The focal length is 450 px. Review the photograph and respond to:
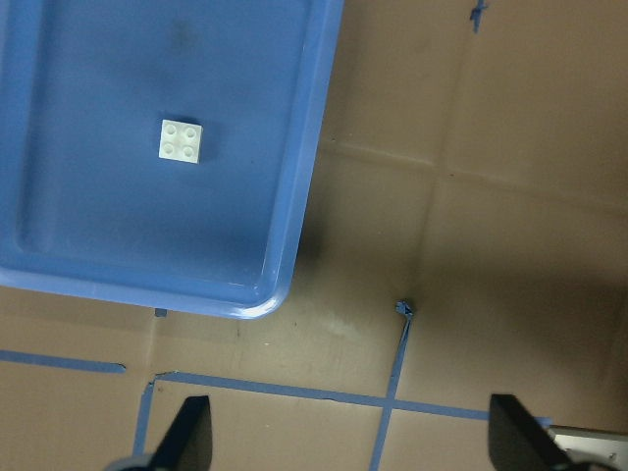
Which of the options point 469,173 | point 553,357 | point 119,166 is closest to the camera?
point 119,166

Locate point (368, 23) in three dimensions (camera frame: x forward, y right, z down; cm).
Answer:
(42.1, 4.7, -19.7)

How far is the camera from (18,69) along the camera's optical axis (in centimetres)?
39.4

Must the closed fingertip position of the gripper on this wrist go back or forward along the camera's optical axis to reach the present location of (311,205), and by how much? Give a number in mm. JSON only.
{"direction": "forward", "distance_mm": 284}

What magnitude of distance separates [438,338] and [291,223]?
0.213 meters

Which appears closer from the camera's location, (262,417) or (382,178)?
(382,178)

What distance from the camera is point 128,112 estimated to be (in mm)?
408

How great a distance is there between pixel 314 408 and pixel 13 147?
384 mm

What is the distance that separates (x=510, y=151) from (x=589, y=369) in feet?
0.852

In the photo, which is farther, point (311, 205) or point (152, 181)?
point (311, 205)

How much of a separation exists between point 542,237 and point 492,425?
0.377 meters

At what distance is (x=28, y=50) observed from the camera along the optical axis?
39.5cm

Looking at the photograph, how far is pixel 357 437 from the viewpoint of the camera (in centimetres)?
49.3

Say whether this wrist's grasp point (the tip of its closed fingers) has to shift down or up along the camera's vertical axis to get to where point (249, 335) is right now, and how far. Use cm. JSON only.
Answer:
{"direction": "down", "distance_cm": 4.5}

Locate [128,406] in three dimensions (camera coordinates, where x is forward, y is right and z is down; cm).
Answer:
(46.8, -19.7, 17.8)

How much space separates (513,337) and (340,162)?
0.868 feet

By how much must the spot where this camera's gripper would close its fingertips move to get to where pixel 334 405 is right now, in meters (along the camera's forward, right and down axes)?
(0.325, 0.005, 0.124)

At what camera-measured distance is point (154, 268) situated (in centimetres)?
42.6

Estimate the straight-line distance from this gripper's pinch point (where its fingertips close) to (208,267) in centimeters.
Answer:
29.4

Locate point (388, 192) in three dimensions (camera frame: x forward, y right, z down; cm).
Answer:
(44.9, 6.9, -4.2)

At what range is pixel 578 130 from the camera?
1.496 feet

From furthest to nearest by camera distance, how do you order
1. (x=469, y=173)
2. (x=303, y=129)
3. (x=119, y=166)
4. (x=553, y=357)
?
(x=553, y=357)
(x=469, y=173)
(x=119, y=166)
(x=303, y=129)

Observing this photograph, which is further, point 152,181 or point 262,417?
point 262,417

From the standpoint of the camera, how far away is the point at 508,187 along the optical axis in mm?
459

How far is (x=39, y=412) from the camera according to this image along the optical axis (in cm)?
46.3

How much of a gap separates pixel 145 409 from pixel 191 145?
27.5 centimetres

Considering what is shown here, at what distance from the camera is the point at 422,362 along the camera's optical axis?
48.4 cm
